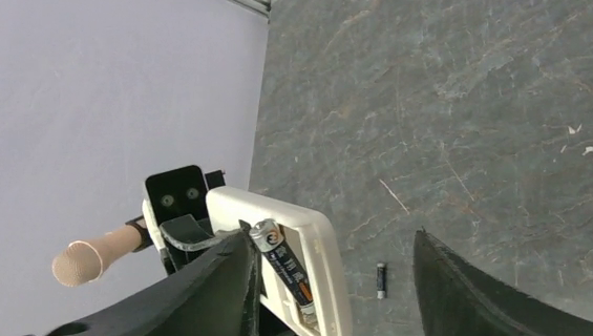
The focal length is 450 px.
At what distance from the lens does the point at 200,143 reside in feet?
2.947

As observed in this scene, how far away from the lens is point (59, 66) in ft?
2.522

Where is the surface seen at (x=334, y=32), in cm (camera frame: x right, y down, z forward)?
(6.2, -21.5, 72.9)

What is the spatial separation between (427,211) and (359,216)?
11.4 centimetres

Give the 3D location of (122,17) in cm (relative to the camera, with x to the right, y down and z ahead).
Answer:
(-30.1, -26.2, 83.0)

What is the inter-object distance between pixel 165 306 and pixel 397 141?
0.512 m

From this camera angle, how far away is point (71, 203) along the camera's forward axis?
0.765m

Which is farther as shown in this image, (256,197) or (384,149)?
(384,149)

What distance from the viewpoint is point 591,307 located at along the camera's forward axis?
1.157 feet

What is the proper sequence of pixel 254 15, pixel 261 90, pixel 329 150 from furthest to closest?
pixel 254 15, pixel 261 90, pixel 329 150

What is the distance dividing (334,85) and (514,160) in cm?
33.2

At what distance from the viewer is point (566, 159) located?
0.394 metres

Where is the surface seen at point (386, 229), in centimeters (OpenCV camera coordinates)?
(11.4, 7.7, 55.7)

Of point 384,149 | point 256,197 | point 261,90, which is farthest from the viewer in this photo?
point 261,90

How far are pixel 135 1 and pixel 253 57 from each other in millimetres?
244

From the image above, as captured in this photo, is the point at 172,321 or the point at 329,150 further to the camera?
the point at 329,150

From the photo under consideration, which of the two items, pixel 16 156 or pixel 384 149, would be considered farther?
pixel 16 156

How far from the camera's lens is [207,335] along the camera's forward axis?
0.101 metres

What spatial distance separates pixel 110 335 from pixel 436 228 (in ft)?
1.537

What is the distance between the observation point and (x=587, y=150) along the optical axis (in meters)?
0.380

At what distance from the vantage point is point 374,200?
23.04 inches

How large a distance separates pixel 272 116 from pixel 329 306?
0.694 metres

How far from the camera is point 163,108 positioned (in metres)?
0.861
